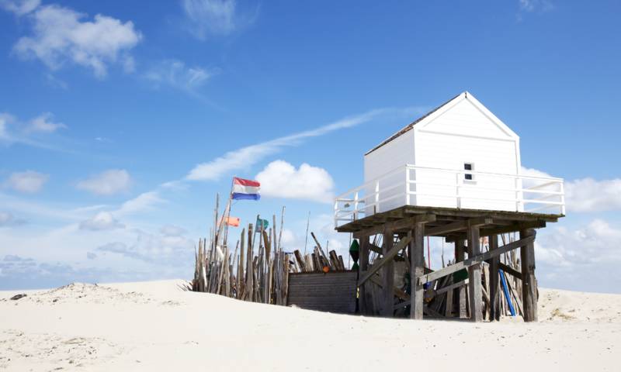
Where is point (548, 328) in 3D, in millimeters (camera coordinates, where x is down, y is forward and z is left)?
(3680, 14969, -6147)

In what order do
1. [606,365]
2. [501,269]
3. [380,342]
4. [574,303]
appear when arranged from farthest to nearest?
[574,303], [501,269], [380,342], [606,365]

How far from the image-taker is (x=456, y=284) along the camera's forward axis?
834 inches

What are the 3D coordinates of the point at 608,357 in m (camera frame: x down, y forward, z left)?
(3.33, 11.22, -5.76)

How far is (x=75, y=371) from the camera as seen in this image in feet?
32.9

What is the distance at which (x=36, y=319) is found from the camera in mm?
15773

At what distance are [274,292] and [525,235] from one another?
32.8 ft

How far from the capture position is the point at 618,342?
1253 cm

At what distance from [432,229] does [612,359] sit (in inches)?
418

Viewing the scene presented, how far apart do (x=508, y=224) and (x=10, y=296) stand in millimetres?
18333

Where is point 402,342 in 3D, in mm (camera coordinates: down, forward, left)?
(3413, 12641, -2007)

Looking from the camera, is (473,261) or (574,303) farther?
(574,303)

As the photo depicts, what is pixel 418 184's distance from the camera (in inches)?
766

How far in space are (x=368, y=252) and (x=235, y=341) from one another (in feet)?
35.4

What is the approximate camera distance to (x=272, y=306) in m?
19.0

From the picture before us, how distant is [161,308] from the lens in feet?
55.8

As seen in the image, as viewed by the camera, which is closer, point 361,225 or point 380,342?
point 380,342

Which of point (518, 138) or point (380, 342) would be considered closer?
point (380, 342)

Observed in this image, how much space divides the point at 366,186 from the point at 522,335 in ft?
27.8

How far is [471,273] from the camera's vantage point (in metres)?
19.1

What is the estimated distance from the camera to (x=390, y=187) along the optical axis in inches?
734

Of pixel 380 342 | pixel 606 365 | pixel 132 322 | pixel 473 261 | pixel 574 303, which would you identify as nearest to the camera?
pixel 606 365

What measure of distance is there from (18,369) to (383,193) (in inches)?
557
